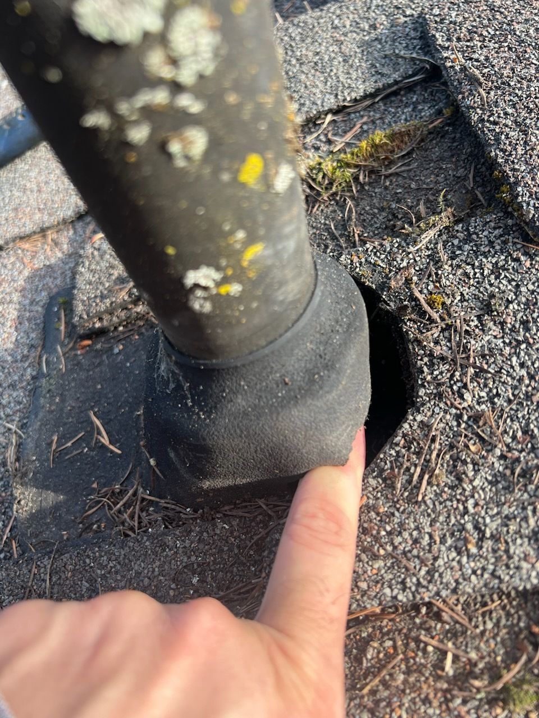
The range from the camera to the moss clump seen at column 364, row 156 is 26 cm.
